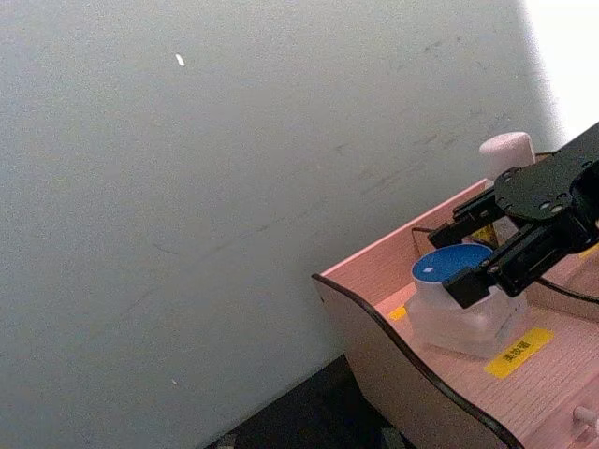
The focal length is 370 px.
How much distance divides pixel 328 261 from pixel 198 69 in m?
0.274

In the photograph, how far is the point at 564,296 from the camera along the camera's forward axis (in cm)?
31.8

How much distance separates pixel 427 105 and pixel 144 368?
19.13 inches

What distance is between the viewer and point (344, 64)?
1.476ft

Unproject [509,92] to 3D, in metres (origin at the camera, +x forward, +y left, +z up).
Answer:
(0.547, -0.312, 0.190)

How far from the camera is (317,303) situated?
0.486 metres

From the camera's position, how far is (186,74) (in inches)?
15.41

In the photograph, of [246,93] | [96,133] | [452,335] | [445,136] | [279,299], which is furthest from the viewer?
[445,136]

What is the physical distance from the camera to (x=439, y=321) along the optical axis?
0.328 meters

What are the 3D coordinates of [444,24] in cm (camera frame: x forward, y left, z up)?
(49.2, -19.2, 26.1)

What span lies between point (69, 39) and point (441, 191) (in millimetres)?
479

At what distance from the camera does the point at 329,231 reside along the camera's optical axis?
0.476m

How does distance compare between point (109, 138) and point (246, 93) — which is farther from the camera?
point (246, 93)

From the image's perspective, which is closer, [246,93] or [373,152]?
[246,93]

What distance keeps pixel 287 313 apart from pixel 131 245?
0.205m

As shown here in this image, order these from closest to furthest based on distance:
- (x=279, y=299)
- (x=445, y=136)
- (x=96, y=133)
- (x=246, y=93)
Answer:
1. (x=96, y=133)
2. (x=246, y=93)
3. (x=279, y=299)
4. (x=445, y=136)

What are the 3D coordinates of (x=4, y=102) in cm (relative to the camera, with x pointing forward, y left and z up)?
(34.2, 27.8, 10.9)

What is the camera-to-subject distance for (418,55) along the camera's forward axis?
0.484m

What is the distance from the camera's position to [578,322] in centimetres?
31.0

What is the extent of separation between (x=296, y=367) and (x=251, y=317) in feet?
0.321

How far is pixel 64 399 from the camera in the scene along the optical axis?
397mm

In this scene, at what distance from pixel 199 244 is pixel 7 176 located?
194 millimetres

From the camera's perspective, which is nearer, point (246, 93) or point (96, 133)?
point (96, 133)
